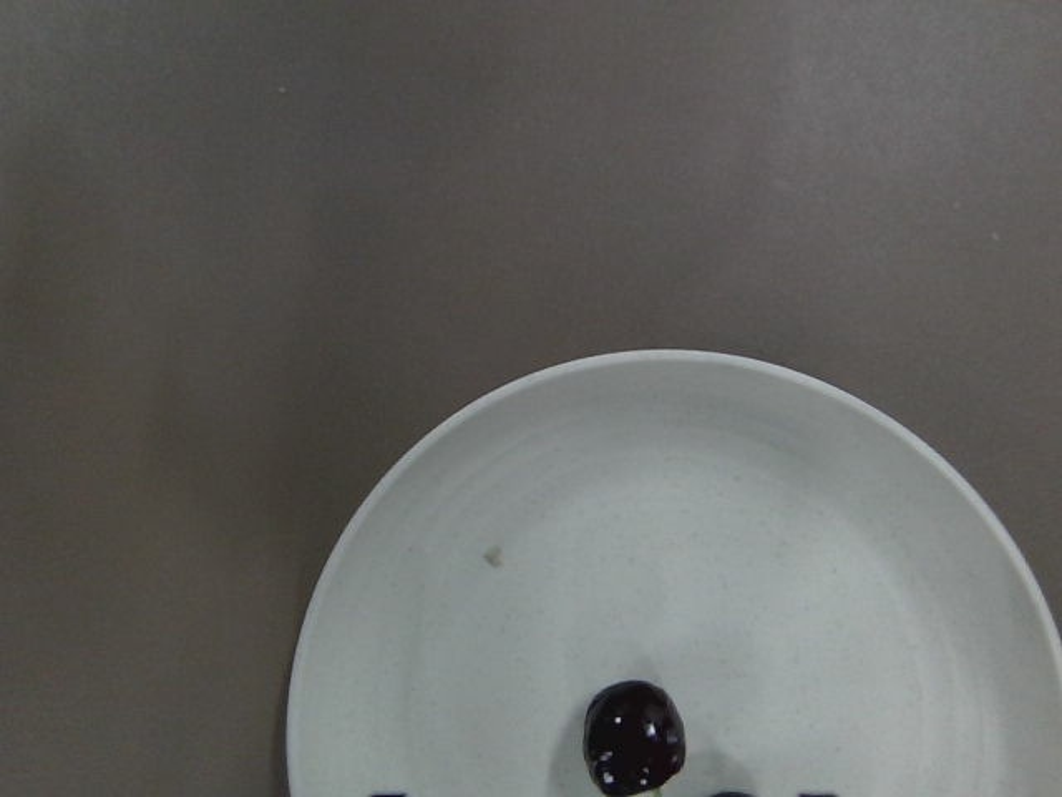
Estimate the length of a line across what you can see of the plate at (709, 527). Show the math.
Actual size: about 18.3 cm
Edge pixels: (322, 573), (1029, 573)
Size in pixels = 1029 - 322 = 707 px
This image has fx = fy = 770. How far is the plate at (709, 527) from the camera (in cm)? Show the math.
Depth = focal length * actual size / size in pixels = 770 * 18.3 / 707 = 19.9 cm
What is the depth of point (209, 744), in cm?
23.0
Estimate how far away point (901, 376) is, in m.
0.23
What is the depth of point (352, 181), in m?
0.24
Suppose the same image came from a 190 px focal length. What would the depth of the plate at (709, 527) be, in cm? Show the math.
Depth = focal length * actual size / size in pixels = 190 * 18.3 / 707 = 4.9 cm
